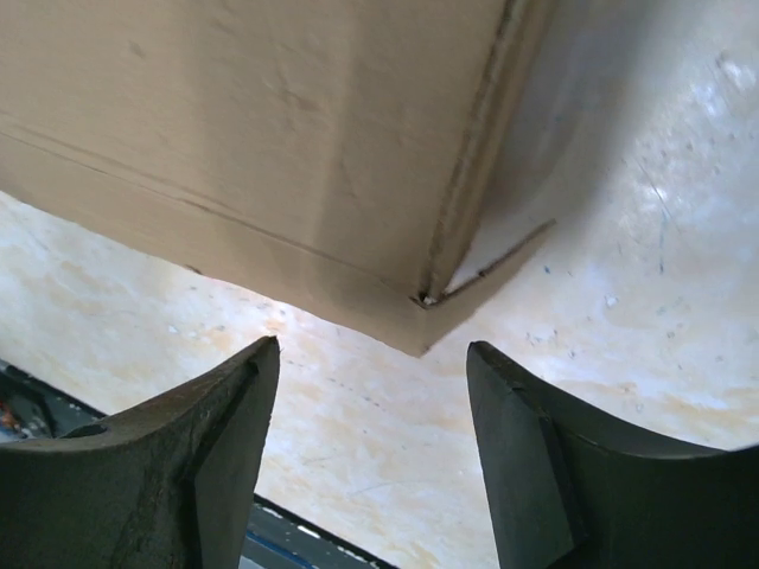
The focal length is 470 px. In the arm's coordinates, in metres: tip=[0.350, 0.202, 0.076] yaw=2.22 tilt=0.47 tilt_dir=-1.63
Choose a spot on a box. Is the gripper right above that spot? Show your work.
Box: at (291, 148)
Spot straight below the gripper: (421, 263)
Gap right in the picture ≈ -0.017 m
Gap up in the picture ≈ 0.065 m
Picture right, in the arm's axes = (cos(yaw), sin(yaw)) = (cos(2.22), sin(2.22)) = (-0.605, 0.797)
Picture up, in the arm's axes = (-sin(yaw), cos(yaw)) = (-0.797, -0.605)
Move = gap right * picture right + gap up * picture up = -0.017 * (-0.605, 0.797) + 0.065 * (-0.797, -0.605) = (-0.042, -0.053) m
Goal = tip + move = (0.350, 0.202) + (-0.042, -0.053) = (0.308, 0.149) m
Distance to move = sqrt((-0.042)^2 + (-0.053)^2) = 0.068 m
Lined up (within 0.02 m)? 0.068 >= 0.02, so no
